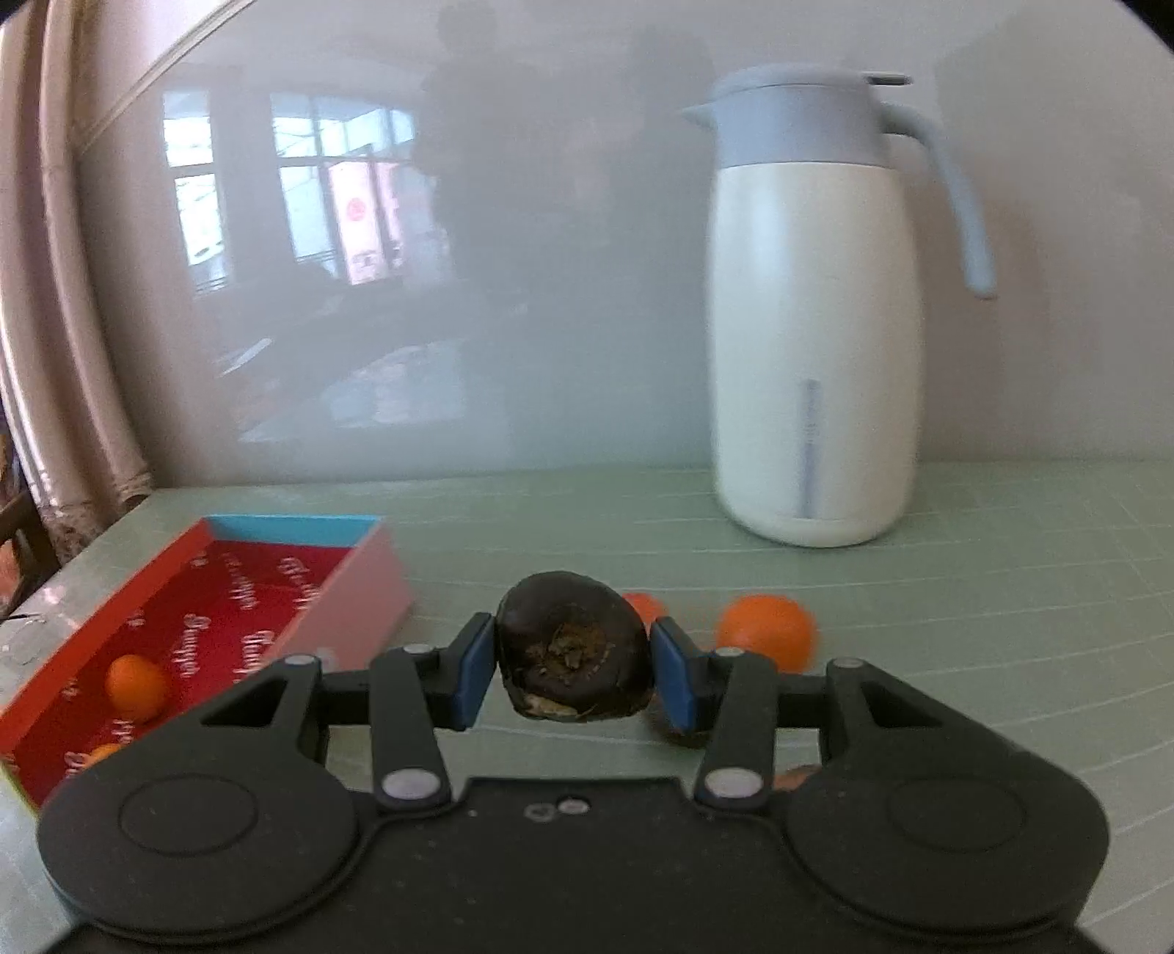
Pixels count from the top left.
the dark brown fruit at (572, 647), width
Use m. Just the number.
0.033
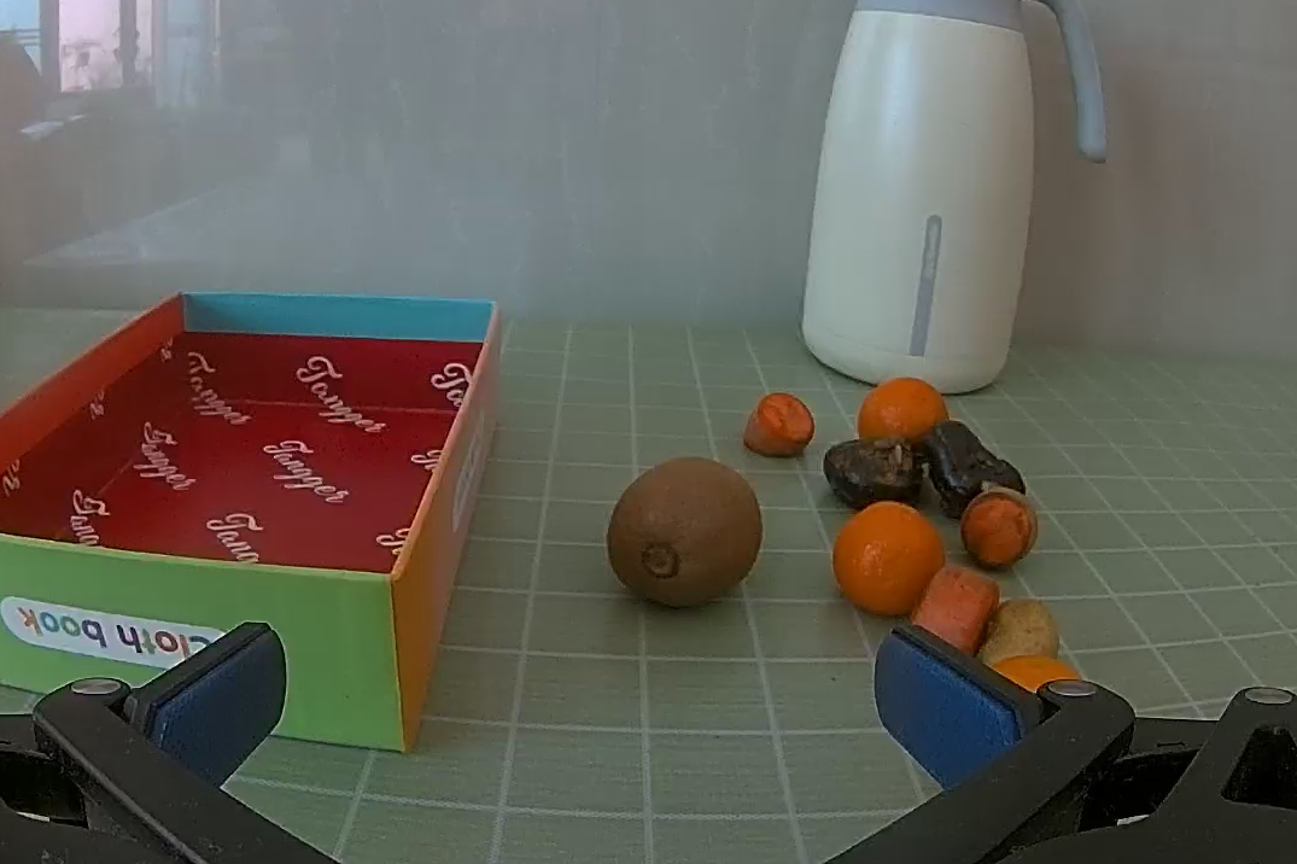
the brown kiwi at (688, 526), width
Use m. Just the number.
0.050
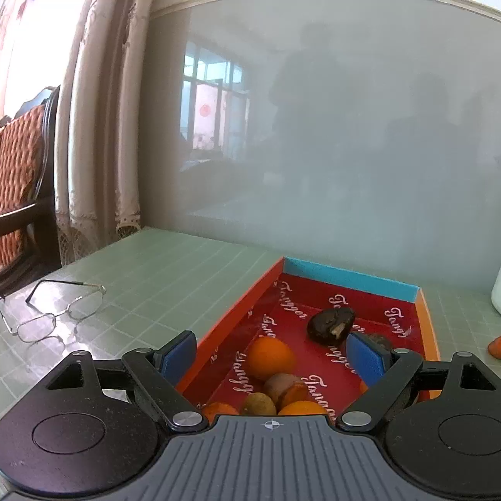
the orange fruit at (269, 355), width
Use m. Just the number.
0.038
